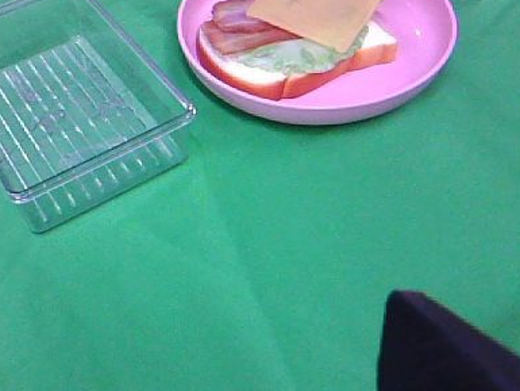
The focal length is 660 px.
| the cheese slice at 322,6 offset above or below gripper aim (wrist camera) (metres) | up 0.005 |
